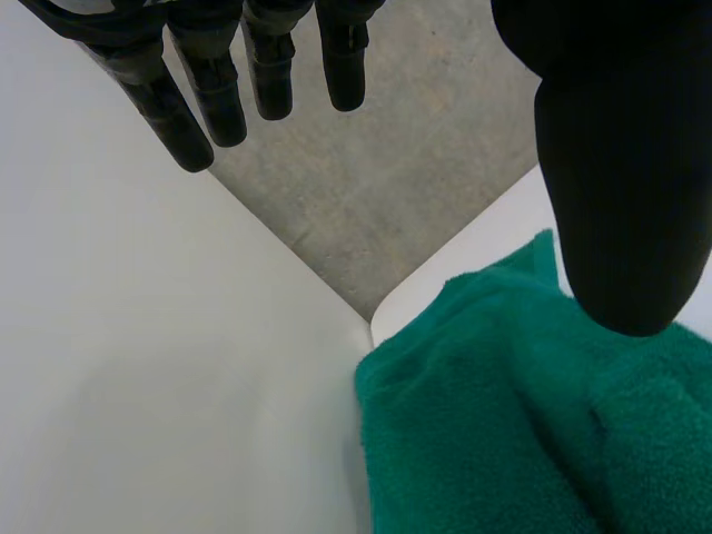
Q: In this picture, how far from the camera is the spot at pixel (x=298, y=62)? Reply in plain English.
A: It's about 48.6 cm away.
Q: Give an estimate of the distance between the spot at pixel (x=303, y=50) and the spot at pixel (x=298, y=62). Reply in plain English.
A: Roughly 1.4 cm.
Q: Please tell me the depth of the spot at pixel (x=303, y=50) as seen from the camera. Reply in plain English.
A: Roughly 48.2 cm from the viewpoint.
Q: i need the depth for the spot at pixel (x=528, y=114)
Reply in plain English.
A: 52.9 cm or so.
